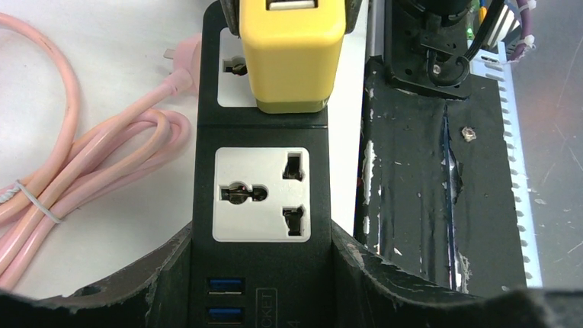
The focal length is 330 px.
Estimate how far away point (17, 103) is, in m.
0.19
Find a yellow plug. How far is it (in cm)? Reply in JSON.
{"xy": [290, 30], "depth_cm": 8.0}
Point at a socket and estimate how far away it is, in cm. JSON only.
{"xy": [261, 177], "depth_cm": 11.7}
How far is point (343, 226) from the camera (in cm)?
20.7
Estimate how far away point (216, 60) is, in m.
0.13
